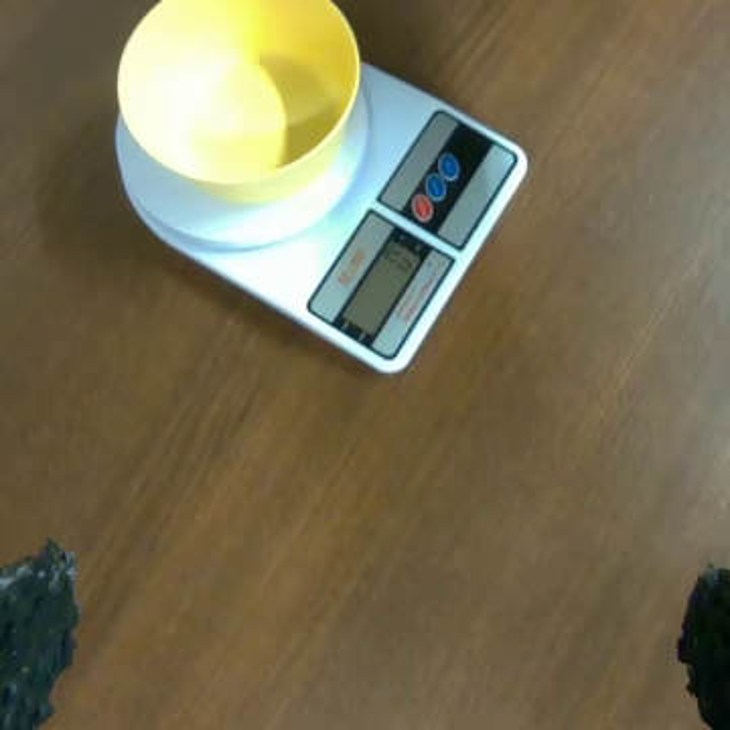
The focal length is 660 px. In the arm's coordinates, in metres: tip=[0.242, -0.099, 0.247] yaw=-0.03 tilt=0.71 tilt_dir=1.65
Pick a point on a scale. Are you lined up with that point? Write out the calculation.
Scale: at (347, 256)
Spot straight below the gripper: (430, 551)
Gap right in the image ≈ -0.044 m
Gap up in the image ≈ 0.156 m
Image right, in the arm's axes = (cos(yaw), sin(yaw)) = (cos(-0.03), sin(-0.03)) = (1.000, -0.030)
Image up, in the arm's axes = (-sin(yaw), cos(yaw)) = (0.030, 1.000)
Move = gap right * image right + gap up * image up = -0.044 * (1.000, -0.030) + 0.156 * (0.030, 1.000) = (-0.039, 0.157) m
Goal = tip + move = (0.242, -0.099) + (-0.039, 0.157) = (0.203, 0.058) m
Distance to move = sqrt((-0.039)^2 + 0.157^2) = 0.162 m
Lined up (within 0.02 m)? 0.162 >= 0.02, so no
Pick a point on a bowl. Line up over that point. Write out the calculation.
Bowl: at (240, 92)
Spot straight below the gripper: (430, 551)
Gap right in the image ≈ -0.103 m
Gap up in the image ≈ 0.246 m
Image right, in the arm's axes = (cos(yaw), sin(yaw)) = (cos(-0.03), sin(-0.03)) = (1.000, -0.030)
Image up, in the arm's axes = (-sin(yaw), cos(yaw)) = (0.030, 1.000)
Move = gap right * image right + gap up * image up = -0.103 * (1.000, -0.030) + 0.246 * (0.030, 1.000) = (-0.096, 0.249) m
Goal = tip + move = (0.242, -0.099) + (-0.096, 0.249) = (0.146, 0.150) m
Distance to move = sqrt((-0.096)^2 + 0.249^2) = 0.267 m
Lined up before moving (within 0.02 m)? 0.267 >= 0.02, so no
